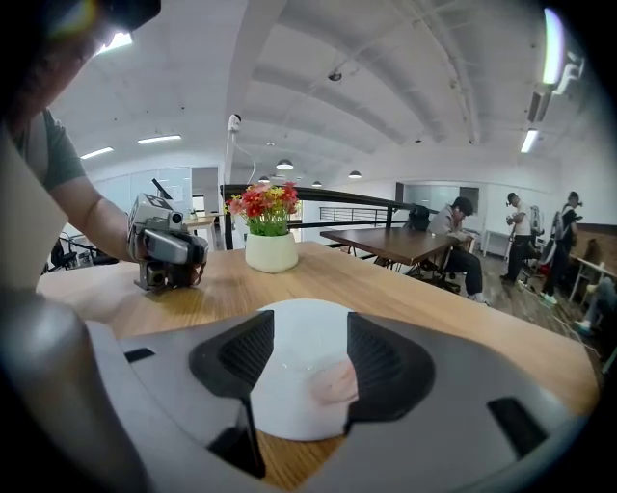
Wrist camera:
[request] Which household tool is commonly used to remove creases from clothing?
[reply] An iron.
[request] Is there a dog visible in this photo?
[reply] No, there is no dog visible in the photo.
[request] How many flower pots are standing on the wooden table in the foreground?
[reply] One flower pot.
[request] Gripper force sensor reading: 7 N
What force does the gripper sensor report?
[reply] 7 N
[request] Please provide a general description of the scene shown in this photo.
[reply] The photo shows a bright indoor workspace with white walls and a curved white ceiling, seen through a wide-angle lens. In the foreground, the jaws of a gripper are positioned over a wooden table that holds a white plate and a pot of red and yellow flowers. A person stands close by on the left with a device at the hand, and several other people are in the background on the right.
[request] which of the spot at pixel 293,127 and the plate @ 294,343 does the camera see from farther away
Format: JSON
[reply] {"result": "spot at pixel 293,127"}
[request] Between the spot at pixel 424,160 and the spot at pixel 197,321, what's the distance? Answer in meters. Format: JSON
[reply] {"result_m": 7.1}
